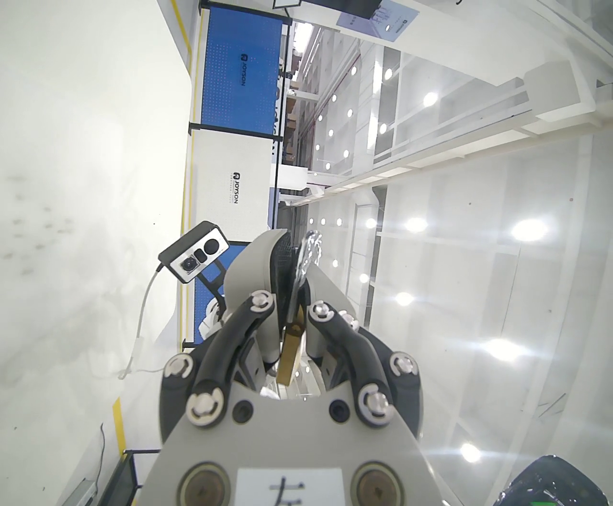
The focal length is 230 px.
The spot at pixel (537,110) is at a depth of 2456 mm.
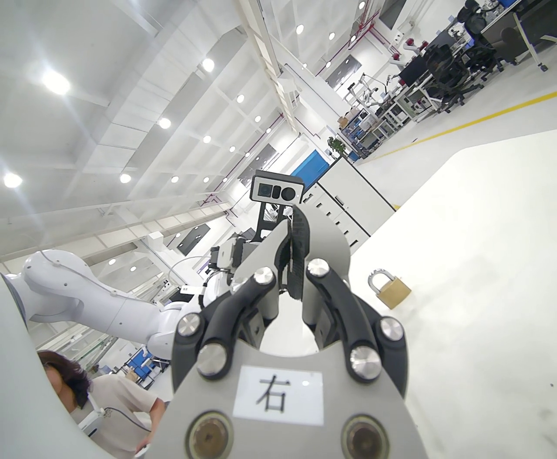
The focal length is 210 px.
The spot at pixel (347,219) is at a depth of 1914 mm.
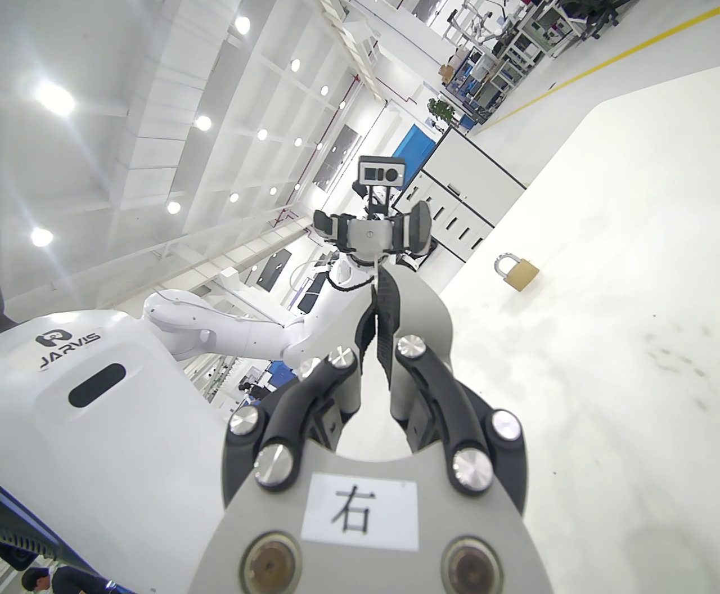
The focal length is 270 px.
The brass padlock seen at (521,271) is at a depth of 403 mm.
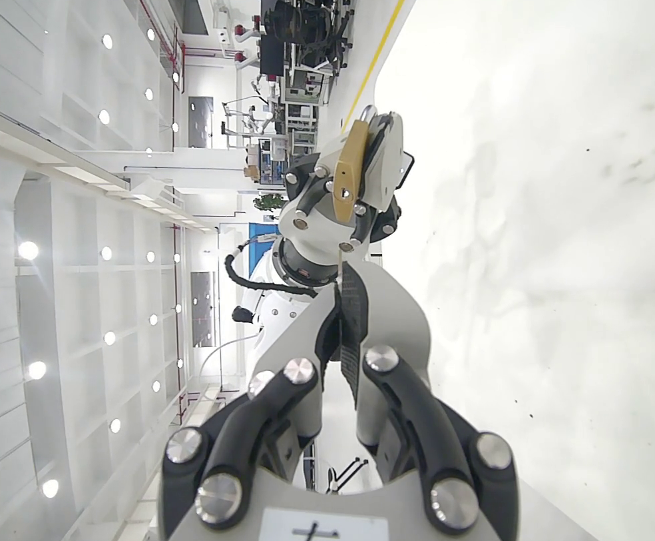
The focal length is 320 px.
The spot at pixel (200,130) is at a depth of 6064 mm.
